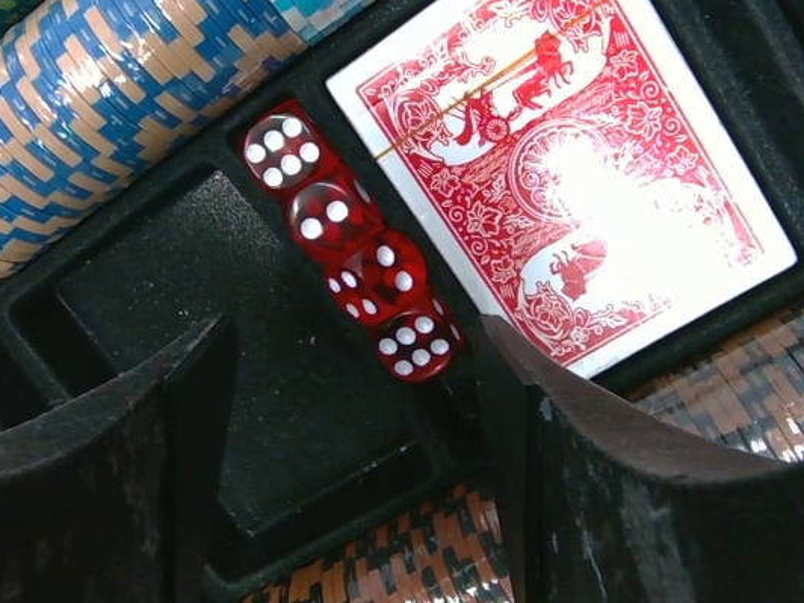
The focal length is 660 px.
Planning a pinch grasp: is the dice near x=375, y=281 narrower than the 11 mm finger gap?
no
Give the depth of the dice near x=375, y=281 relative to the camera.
about 149 mm
